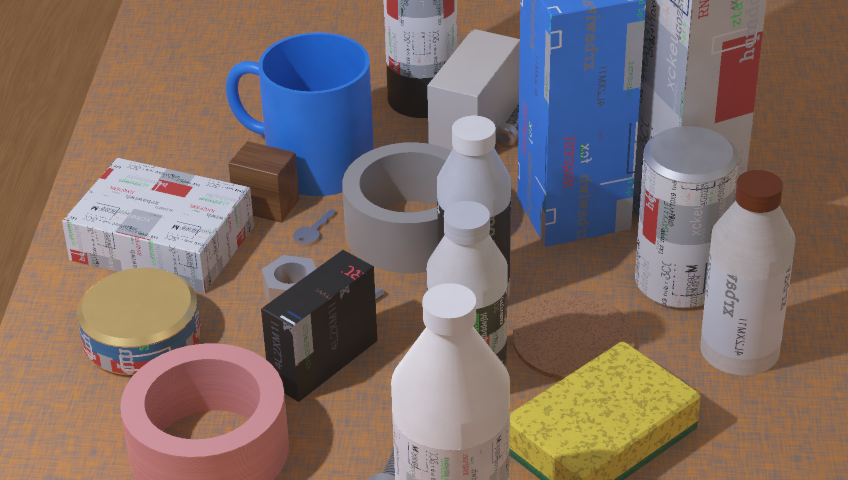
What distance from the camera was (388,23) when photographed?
1463mm

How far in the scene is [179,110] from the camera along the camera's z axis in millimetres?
1519

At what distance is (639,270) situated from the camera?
130.9 cm

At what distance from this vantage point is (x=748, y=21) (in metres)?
1.249

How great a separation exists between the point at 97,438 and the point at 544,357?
1.032 ft

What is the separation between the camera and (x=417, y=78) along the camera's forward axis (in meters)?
1.478

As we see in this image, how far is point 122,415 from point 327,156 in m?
0.319

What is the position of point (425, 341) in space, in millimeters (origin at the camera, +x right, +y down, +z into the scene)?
(1, 57, 1014)

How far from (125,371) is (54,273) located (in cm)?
13.7

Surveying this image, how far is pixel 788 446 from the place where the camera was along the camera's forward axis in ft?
3.923

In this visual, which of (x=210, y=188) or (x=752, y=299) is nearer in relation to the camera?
(x=752, y=299)

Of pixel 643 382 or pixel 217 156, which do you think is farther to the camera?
pixel 217 156

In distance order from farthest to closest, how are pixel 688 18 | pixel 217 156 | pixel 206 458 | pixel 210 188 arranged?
pixel 217 156 → pixel 210 188 → pixel 688 18 → pixel 206 458

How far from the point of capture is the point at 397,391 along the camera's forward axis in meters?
1.031

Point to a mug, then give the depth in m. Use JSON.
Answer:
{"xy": [312, 116], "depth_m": 1.373}

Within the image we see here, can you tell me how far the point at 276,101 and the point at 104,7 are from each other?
2045mm

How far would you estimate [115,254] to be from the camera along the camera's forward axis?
134.1 centimetres

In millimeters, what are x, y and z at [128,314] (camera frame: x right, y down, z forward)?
(-208, 52, 1261)
